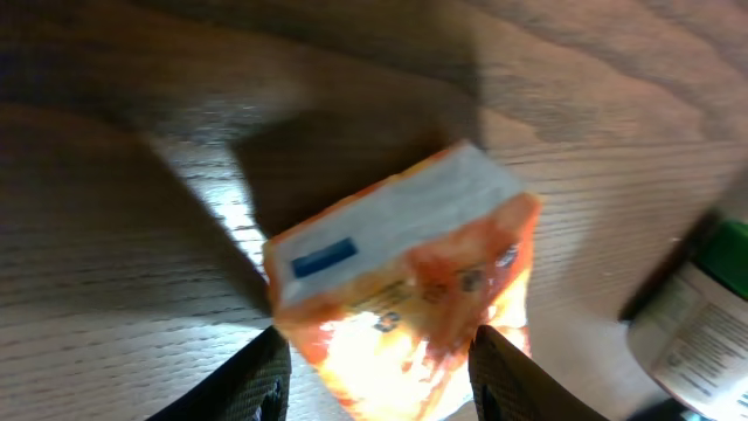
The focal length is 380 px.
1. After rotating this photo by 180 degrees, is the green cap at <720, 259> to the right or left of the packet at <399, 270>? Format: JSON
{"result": "left"}
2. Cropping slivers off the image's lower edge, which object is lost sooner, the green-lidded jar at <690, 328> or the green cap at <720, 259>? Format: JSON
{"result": "the green-lidded jar"}
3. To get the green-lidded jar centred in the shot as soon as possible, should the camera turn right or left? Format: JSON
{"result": "right"}
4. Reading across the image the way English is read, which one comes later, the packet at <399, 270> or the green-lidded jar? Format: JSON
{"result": "the green-lidded jar"}
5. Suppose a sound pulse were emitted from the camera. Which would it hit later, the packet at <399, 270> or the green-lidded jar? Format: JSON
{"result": "the green-lidded jar"}
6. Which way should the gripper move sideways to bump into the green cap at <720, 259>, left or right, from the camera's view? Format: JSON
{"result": "right"}
